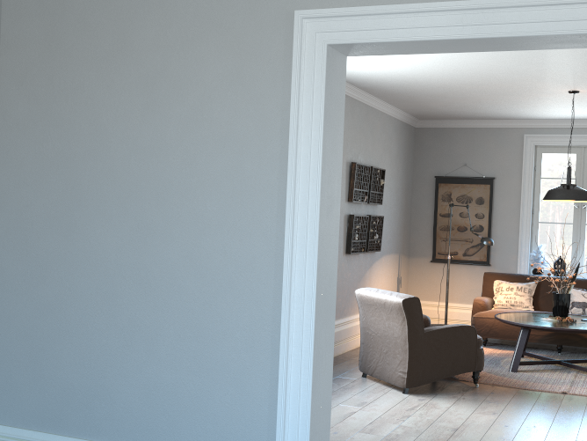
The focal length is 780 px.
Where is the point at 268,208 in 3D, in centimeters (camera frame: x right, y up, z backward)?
(-10, 5, -317)

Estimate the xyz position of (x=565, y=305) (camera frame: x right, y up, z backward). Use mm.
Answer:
(2659, -825, -7471)

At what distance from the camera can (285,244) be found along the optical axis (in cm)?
309

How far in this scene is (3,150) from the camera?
12.3 ft

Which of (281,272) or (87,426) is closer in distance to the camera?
(281,272)

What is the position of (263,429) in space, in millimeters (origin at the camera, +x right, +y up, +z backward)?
(-122, -847, -3165)

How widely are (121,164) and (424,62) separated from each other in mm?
3745

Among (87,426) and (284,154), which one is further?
(87,426)

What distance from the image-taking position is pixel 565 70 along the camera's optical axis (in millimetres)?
6562

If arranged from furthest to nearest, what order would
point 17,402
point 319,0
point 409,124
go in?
point 409,124 → point 17,402 → point 319,0

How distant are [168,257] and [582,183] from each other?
7.39 metres

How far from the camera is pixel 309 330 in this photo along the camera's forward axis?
10.1ft

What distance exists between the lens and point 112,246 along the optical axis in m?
3.48

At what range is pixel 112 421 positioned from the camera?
347 cm

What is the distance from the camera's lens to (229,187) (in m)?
3.24

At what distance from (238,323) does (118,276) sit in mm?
622

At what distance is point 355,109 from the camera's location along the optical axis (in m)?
8.19

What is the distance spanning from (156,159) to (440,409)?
11.0ft

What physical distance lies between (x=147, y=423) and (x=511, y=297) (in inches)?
251

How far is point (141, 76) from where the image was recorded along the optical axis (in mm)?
3428

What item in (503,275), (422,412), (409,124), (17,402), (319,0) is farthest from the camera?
(409,124)

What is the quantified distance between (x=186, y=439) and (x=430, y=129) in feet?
24.9
